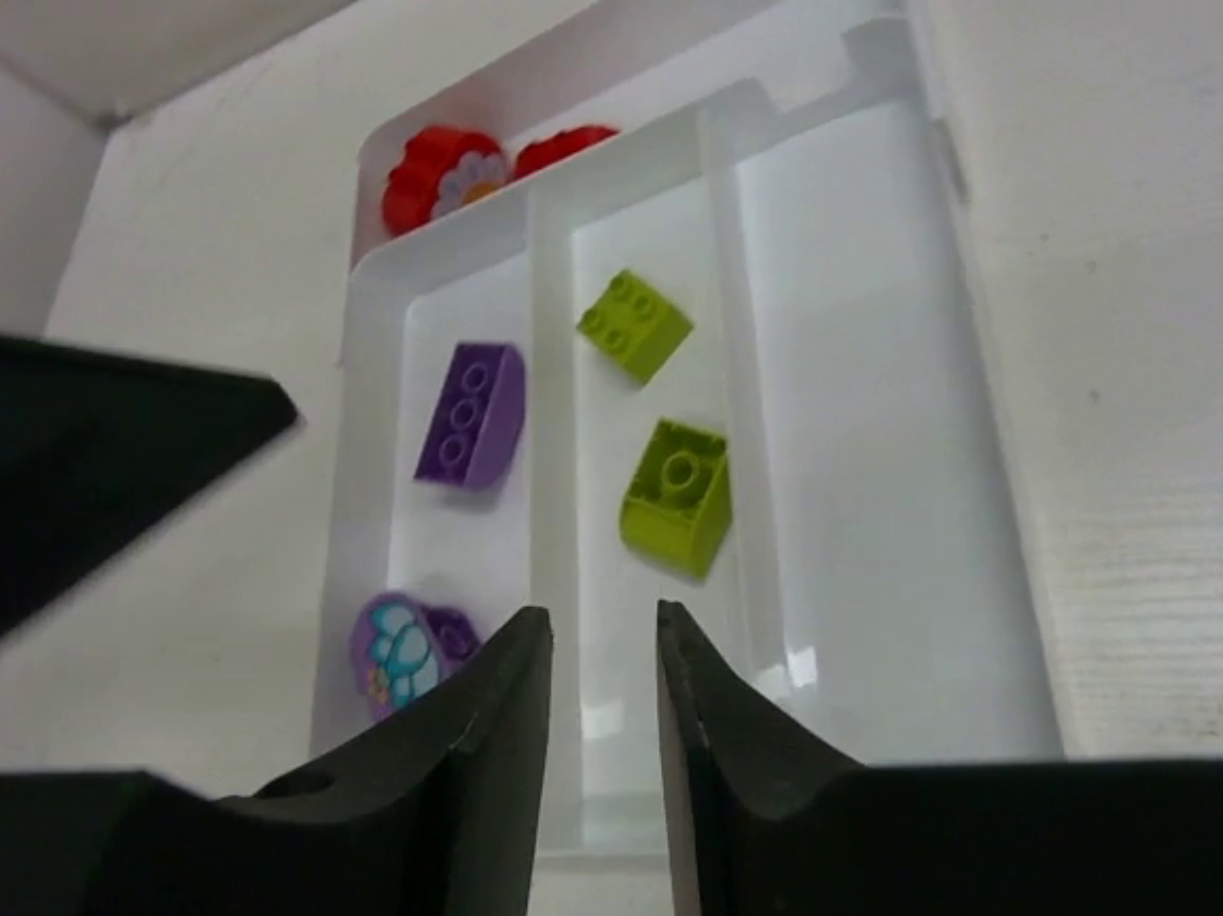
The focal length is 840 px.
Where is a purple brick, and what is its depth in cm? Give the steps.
Pixel: (480, 414)
Edge pixels: (457, 486), (502, 344)
Span in the image = √((502 - 457)² + (486 - 344)²) = 149 px
Real span ≈ 6.2 cm
Distance = focal length · real span / span in the image = 840 · 6.2 / 149 = 35.0 cm
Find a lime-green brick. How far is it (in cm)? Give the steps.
Pixel: (677, 503)
Edge pixels: (655, 559), (711, 433)
Span in the image = √((711 - 655)² + (559 - 433)²) = 138 px
Real span ≈ 4.6 cm
Distance = focal length · real span / span in the image = 840 · 4.6 / 138 = 28.0 cm
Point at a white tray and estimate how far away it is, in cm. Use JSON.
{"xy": [766, 185], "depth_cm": 32.8}
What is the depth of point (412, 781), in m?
0.074
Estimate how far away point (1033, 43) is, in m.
0.292
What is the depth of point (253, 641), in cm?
41.3
